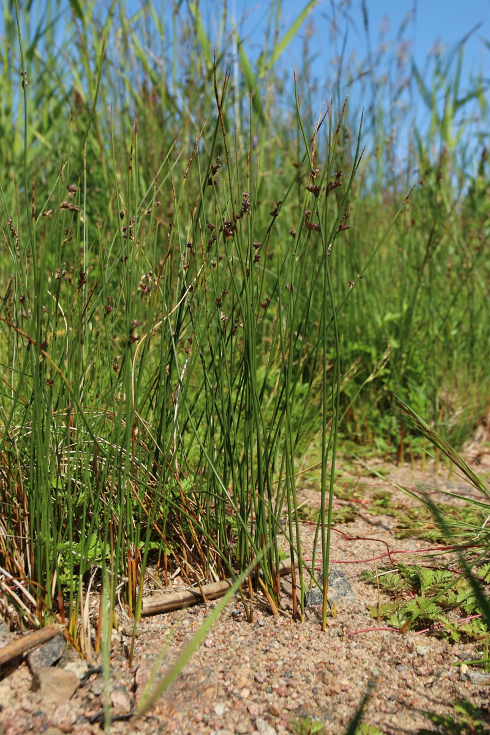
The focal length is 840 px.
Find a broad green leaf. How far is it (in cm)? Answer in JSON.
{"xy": [250, 80], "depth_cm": 136.1}
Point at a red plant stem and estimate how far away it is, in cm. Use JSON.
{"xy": [442, 624], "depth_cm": 69.8}
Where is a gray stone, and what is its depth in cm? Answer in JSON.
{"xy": [334, 589], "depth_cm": 73.7}
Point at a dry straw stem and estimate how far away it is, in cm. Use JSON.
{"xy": [197, 594], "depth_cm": 70.9}
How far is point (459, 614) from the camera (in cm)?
71.2
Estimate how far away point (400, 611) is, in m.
0.71
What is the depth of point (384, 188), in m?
1.50
